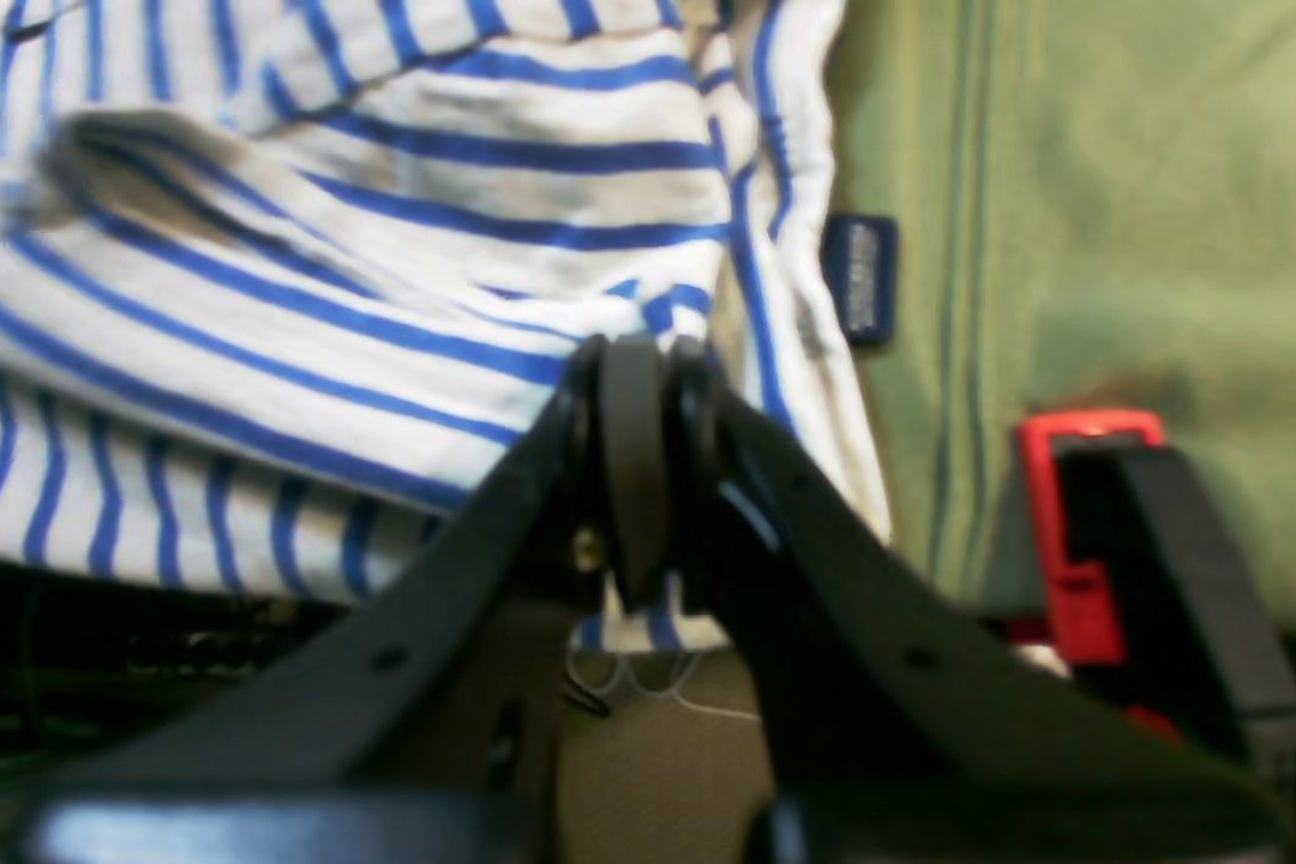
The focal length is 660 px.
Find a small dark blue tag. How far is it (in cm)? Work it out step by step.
Pixel: (861, 280)
Edges: (859, 214), (859, 346)
Size in pixels = 346 - 214 = 132 px
True size ≈ 3.4 cm
Distance = focal length × true size / size in pixels = 660 × 3.4 / 132 = 17.0 cm
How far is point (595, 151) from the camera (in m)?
0.14
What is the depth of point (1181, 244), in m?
0.17
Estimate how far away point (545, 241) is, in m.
0.15
